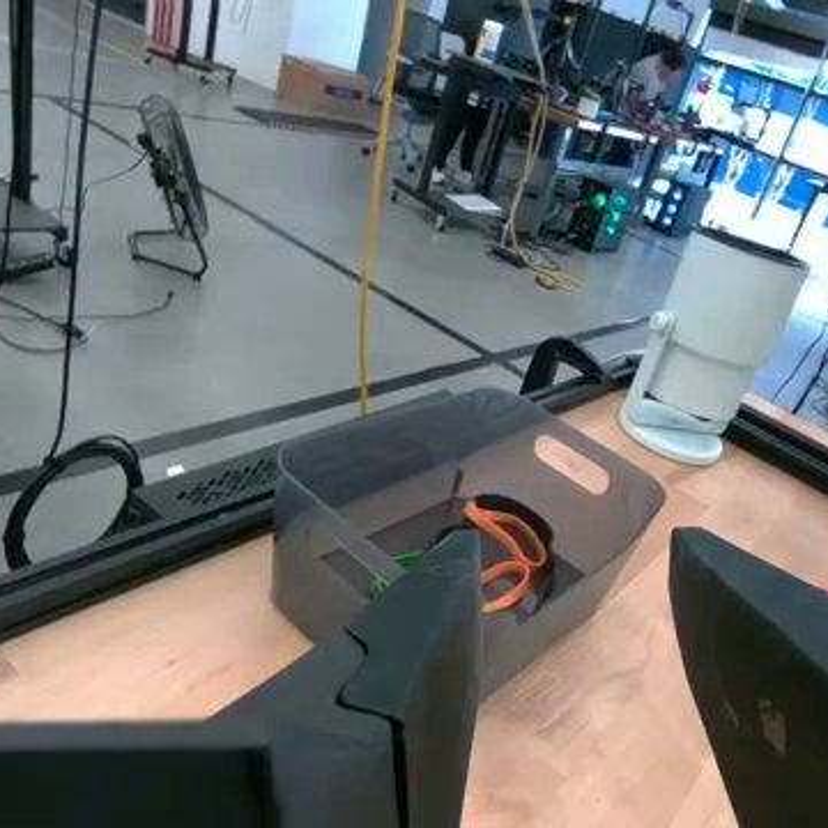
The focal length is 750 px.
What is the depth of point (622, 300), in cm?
442.3
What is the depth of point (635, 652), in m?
0.428
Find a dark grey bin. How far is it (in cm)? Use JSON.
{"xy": [382, 474], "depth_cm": 43.2}
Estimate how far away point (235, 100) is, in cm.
589.9
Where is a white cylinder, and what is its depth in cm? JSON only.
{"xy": [739, 279], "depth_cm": 59.7}
